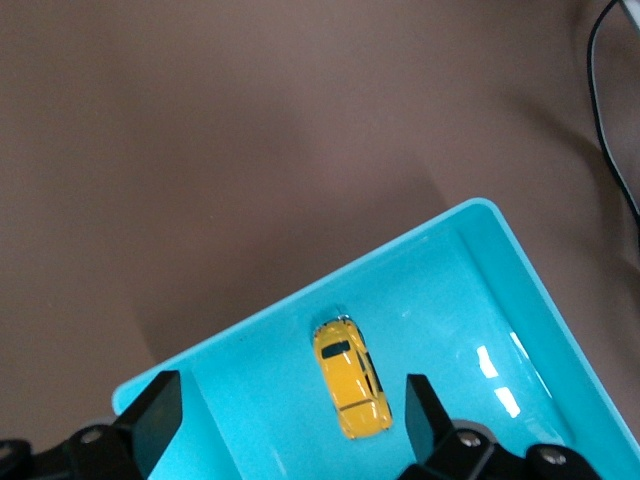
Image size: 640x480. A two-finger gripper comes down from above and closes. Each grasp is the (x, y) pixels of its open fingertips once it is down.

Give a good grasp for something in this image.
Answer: [[319, 381], [386, 363]]

